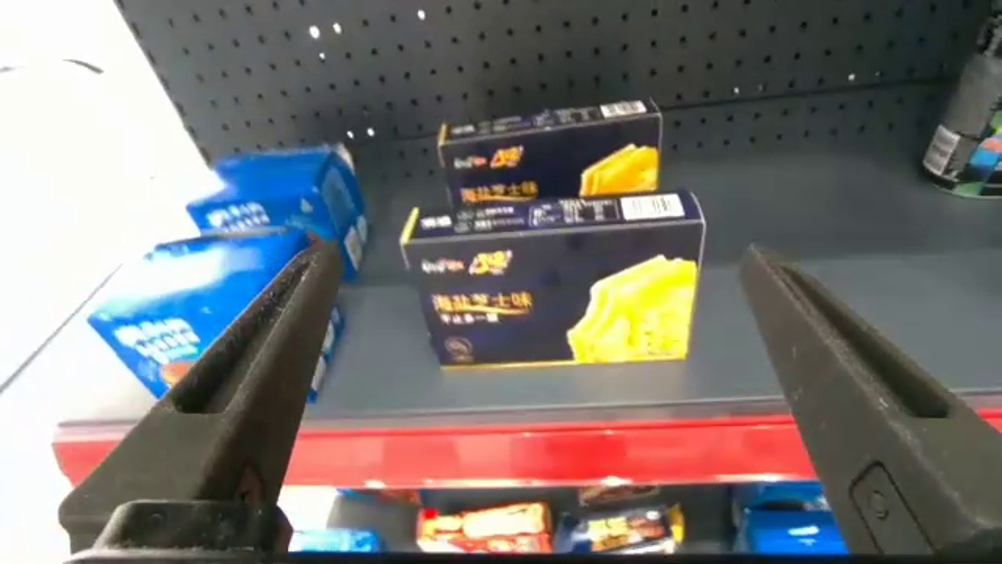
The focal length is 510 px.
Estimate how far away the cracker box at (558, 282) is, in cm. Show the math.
Actual size ≈ 15.8 cm
Edge pixels: (419, 290), (698, 274)
Apparent size = √((698 - 419)² + (290 - 274)²) = 279 px
Distance = focal length · actual size / apparent size = 510 · 15.8 / 279 = 28.9 cm
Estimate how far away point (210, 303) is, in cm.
28.9
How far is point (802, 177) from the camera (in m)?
0.450
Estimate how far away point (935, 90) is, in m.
0.434
